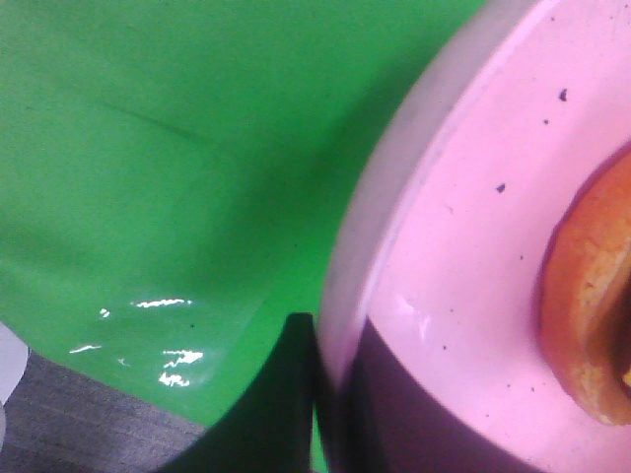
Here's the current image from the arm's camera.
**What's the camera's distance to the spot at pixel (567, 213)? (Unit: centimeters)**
around 14.7 centimeters

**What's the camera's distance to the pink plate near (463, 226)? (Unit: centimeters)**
around 13.2 centimeters

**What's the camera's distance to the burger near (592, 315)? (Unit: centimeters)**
around 14.3 centimeters

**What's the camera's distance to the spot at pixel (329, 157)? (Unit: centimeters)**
around 22.4 centimeters

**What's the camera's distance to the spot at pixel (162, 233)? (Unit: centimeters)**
around 20.8 centimeters

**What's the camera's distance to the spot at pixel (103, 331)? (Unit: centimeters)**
around 20.8 centimeters

